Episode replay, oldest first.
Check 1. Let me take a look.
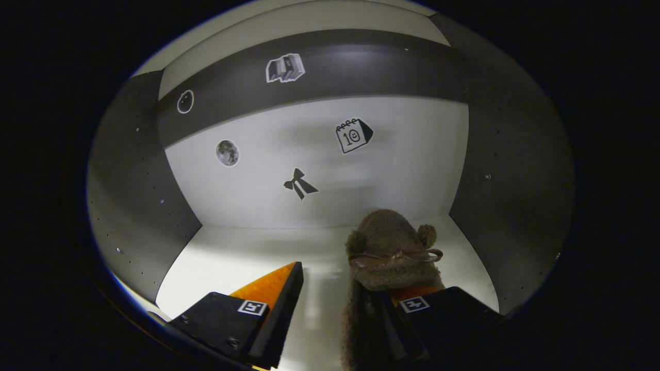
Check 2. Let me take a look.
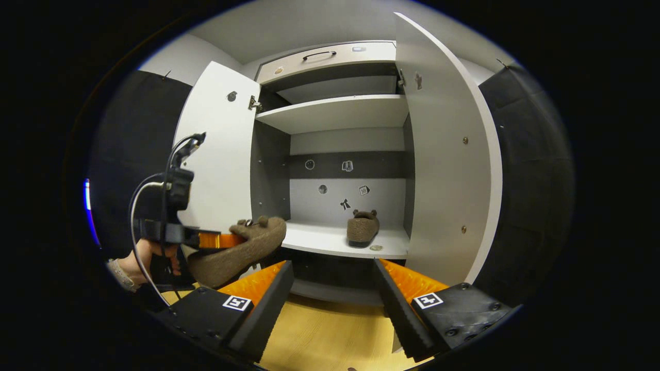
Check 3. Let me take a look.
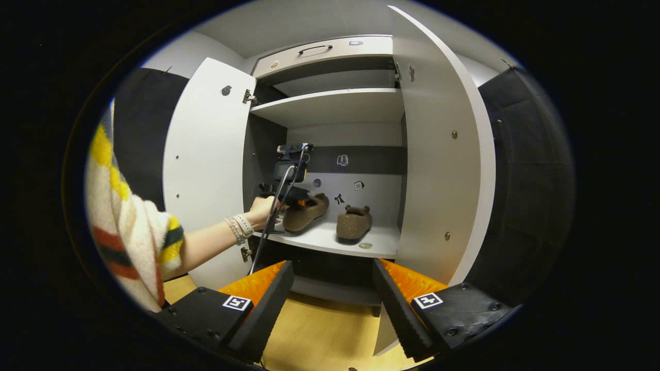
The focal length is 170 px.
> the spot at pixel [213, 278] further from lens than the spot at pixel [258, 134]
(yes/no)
No
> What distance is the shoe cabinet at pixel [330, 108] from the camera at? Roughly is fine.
About 485 mm from the camera.
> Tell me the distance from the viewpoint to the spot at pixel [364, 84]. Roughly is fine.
Estimated at 533 mm.
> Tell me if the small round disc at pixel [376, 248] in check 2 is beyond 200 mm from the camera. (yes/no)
Yes
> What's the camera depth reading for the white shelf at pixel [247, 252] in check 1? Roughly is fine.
216 mm from the camera.
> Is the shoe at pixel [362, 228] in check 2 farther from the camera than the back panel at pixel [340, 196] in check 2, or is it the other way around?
The back panel, it's more distant.
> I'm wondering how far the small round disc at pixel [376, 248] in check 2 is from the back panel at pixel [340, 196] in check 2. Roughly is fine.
That's roughly 328 mm.
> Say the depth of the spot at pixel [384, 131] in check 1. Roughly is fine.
175 mm, roughly.
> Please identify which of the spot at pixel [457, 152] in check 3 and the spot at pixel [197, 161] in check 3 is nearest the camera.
The spot at pixel [457, 152] in check 3 is closer to the camera.
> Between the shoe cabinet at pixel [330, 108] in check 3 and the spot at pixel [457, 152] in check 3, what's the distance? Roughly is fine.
Around 476 mm.
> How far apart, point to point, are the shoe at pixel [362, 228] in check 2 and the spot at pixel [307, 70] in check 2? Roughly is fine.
Somewhere around 592 mm.
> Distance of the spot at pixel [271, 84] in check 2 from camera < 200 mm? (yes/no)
No
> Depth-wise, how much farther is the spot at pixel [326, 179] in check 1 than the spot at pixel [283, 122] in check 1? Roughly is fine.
Just about 39 mm.
